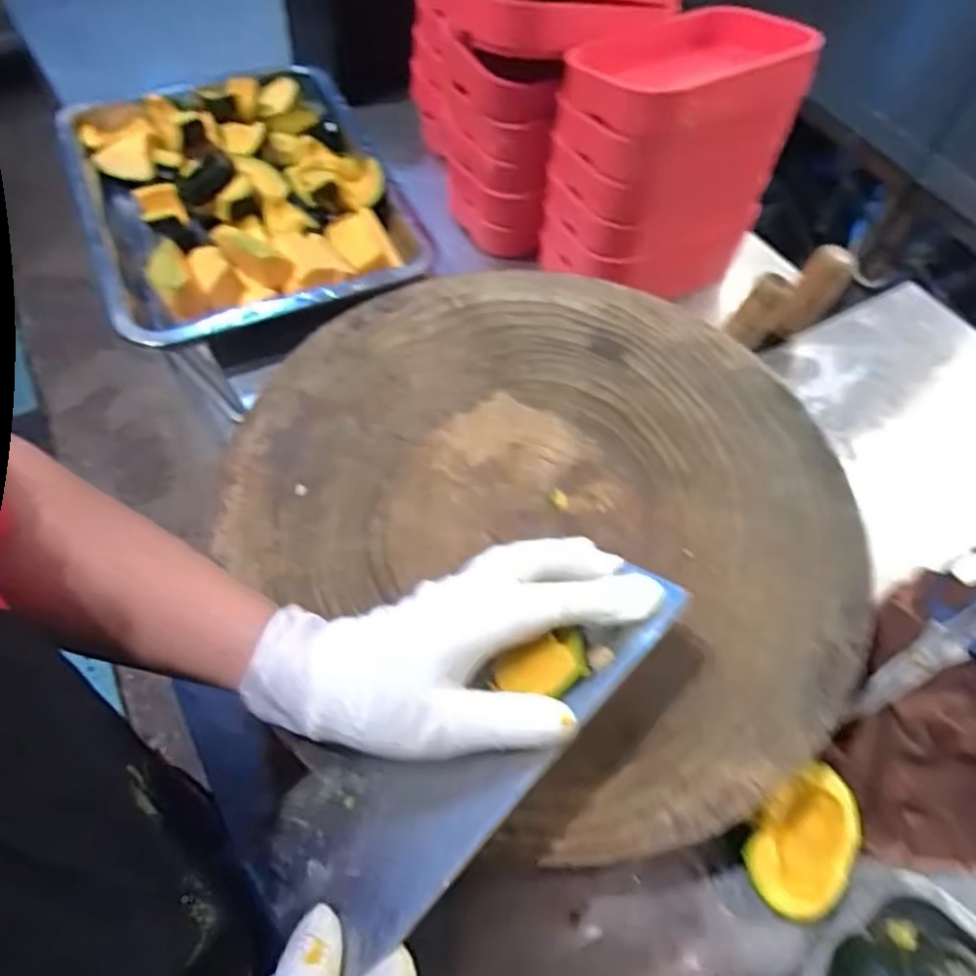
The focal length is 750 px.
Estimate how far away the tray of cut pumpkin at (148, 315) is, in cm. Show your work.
Opposite edges: (95, 281), (406, 196)
Real span ~ 31.4 cm
Span in the image = sqrt((406 - 95)**2 + (281 - 196)**2) = 322 px
Distance = focal length * real span / span in the image = 750 * 31.4 / 322 = 73.1 cm
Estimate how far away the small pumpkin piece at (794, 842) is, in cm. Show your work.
Opposite edges: (812, 763), (812, 922)
Real span ~ 9.6 cm
Span in the image = 922 - 763 = 159 px
Distance = focal length * real span / span in the image = 750 * 9.6 / 159 = 45.3 cm
